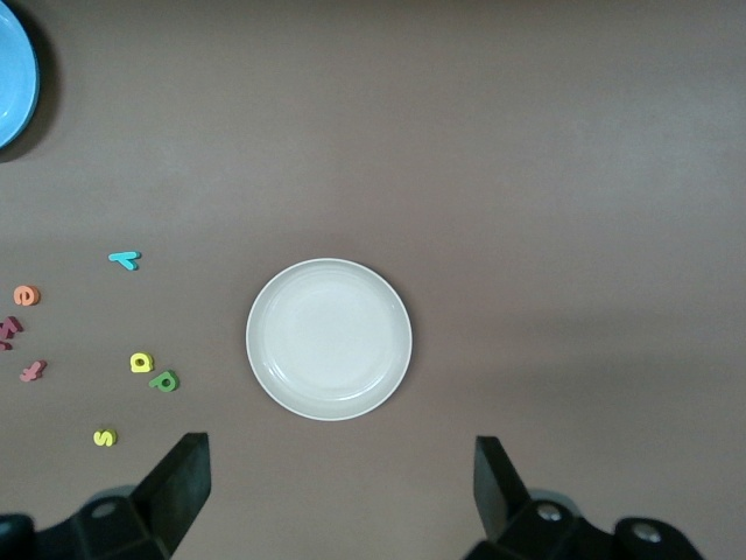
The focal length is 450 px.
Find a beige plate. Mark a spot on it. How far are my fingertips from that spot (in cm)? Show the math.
Where the fingertips would meet: pixel (346, 446), depth ≈ 16.4 cm
Beige plate: pixel (329, 338), depth ≈ 55.5 cm
Ahead = object depth - fingertip depth = 55.5 - 16.4 = 39.1 cm
Right of the fingertips ≈ -4.6 cm
Down from the fingertips ≈ 1.0 cm
Straight-line distance = sqrt(ahead^2 + right^2 + down^2) = sqrt(39.1^2 + (-4.6)^2 + 1.0^2) = 39.4 cm
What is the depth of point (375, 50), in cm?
51.9
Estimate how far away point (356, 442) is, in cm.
57.5
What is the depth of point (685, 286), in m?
0.541
